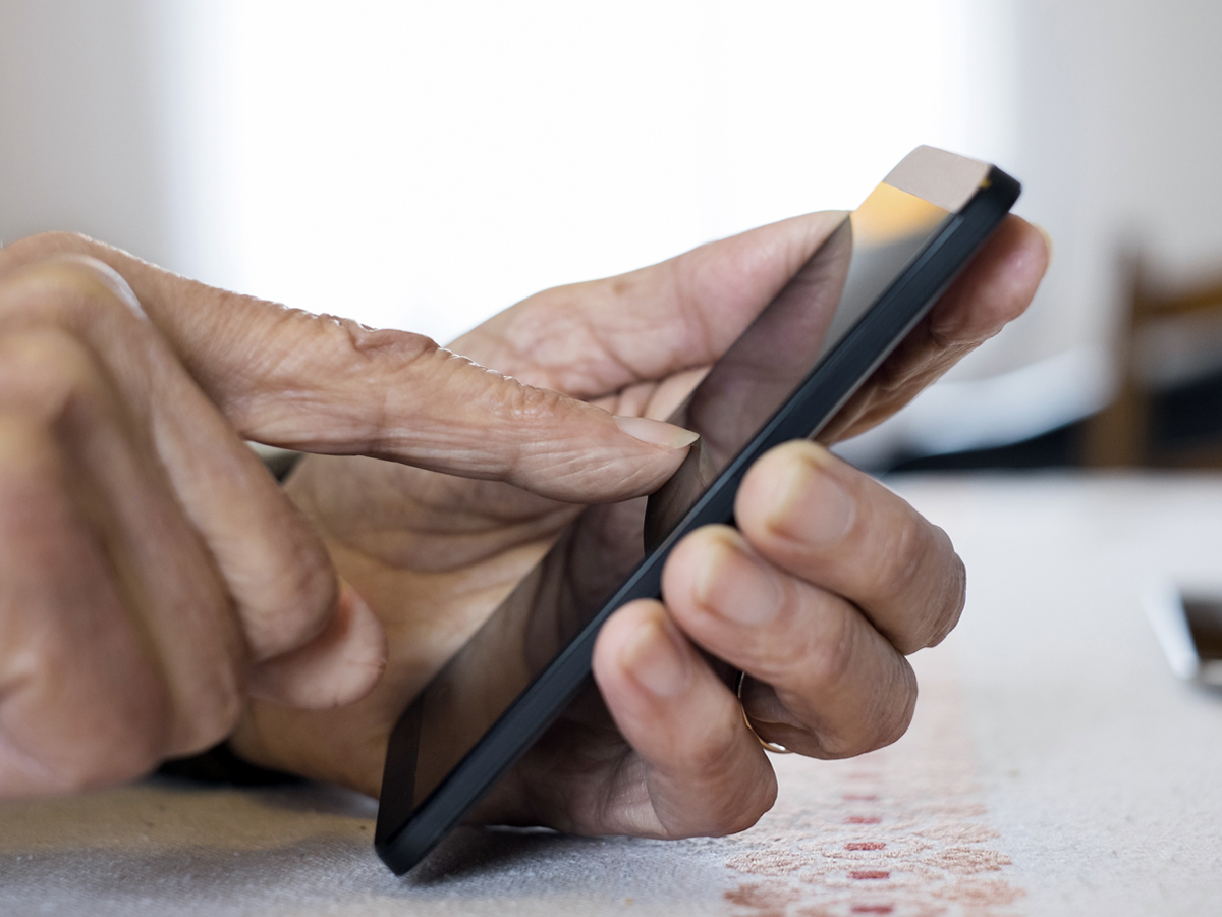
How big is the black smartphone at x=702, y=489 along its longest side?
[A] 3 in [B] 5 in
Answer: [B]
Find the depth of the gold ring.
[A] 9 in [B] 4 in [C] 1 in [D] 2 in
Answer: [A]
